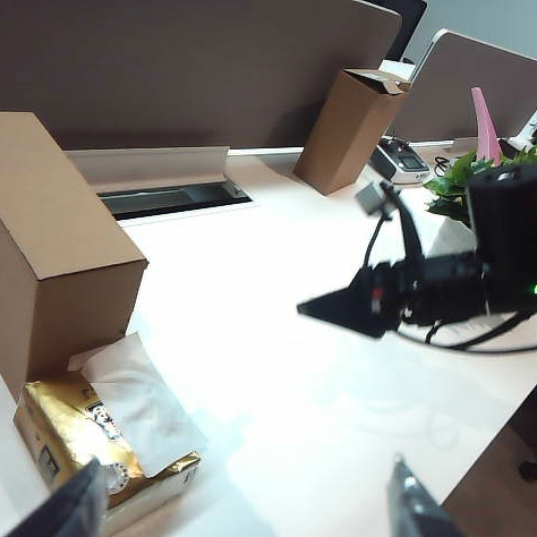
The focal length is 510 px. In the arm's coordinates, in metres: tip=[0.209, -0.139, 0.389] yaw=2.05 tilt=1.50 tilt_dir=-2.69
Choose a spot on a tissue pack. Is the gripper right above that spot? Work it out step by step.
Tissue pack: at (107, 443)
Spot straight below the gripper: below the picture
Error right in the picture: about -0.050 m
Error up in the picture: about 0.215 m
Picture right, in the arm's axes = (cos(yaw), sin(yaw)) = (cos(2.05), sin(2.05)) = (-0.461, 0.887)
Picture up, in the arm's axes = (-sin(yaw), cos(yaw)) = (-0.887, -0.461)
Move = error right * picture right + error up * picture up = -0.050 * (-0.461, 0.887) + 0.215 * (-0.887, -0.461) = (-0.168, -0.143) m
Goal = tip + move = (0.209, -0.139) + (-0.168, -0.143) = (0.041, -0.282) m
Distance to move = sqrt((-0.168)^2 + (-0.143)^2) = 0.221 m
Lined up (within 0.02 m)? 0.221 >= 0.02, so no
